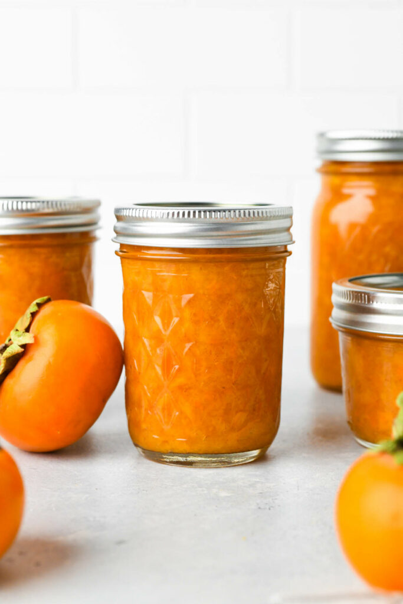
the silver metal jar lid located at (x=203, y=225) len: 0.07m
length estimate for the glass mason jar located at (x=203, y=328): 0.11m
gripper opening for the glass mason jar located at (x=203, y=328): 0.06m
